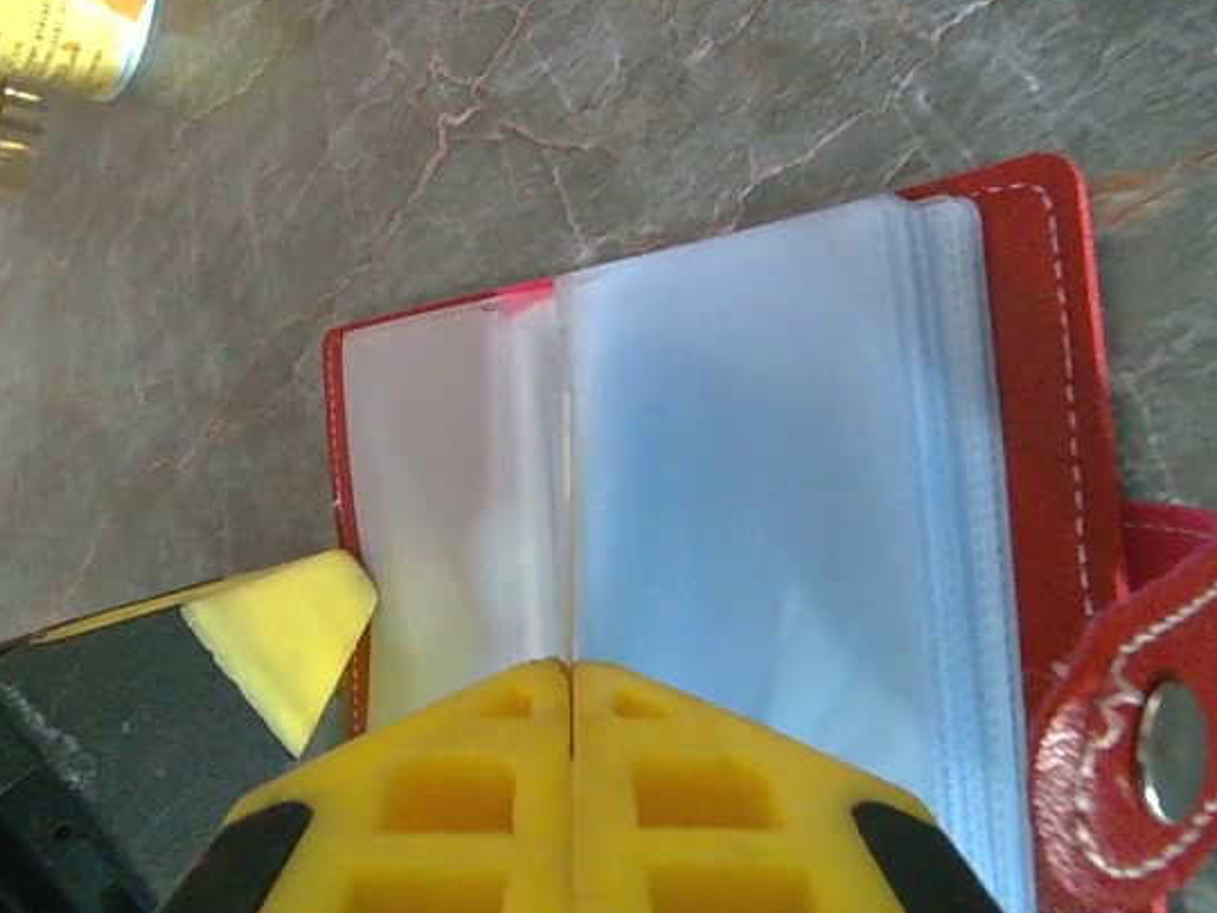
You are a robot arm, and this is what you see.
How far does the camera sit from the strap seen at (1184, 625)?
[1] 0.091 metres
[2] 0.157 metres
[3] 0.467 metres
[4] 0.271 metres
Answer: 1
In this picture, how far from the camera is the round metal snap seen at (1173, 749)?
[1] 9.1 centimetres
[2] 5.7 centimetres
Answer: 1
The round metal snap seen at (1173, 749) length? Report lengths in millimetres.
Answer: 15 millimetres
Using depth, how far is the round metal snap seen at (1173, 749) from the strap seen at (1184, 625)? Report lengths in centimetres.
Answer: 1.3 centimetres
